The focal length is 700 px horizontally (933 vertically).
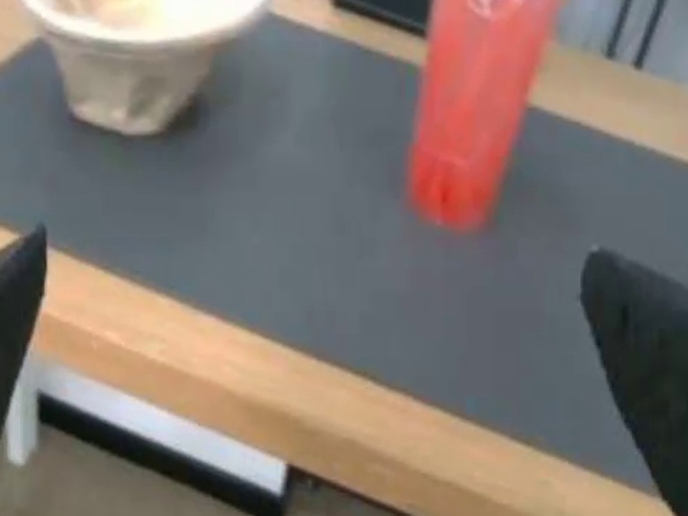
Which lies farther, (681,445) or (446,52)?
(446,52)

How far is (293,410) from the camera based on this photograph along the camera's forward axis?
320 mm

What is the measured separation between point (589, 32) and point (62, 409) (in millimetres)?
2727

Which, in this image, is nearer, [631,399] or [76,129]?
[631,399]

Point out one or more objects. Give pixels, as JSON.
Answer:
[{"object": "bowl", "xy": [142, 22]}]

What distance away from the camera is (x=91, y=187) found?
1.317 ft

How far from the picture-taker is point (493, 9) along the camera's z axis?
0.407m

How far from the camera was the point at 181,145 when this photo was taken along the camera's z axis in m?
0.461

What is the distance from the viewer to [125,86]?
16.32 inches

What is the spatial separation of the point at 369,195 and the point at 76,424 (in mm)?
1053

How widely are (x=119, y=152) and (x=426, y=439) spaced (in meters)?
0.238

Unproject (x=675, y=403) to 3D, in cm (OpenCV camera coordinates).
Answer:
(5.0, 1.7, 11.2)

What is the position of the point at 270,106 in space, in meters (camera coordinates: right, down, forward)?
(-0.059, -0.088, 0.542)

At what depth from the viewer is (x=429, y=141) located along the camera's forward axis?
1.502ft

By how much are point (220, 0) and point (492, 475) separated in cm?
33.9

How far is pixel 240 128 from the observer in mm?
501

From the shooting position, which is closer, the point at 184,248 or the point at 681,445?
the point at 681,445

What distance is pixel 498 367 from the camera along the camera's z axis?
1.254 feet
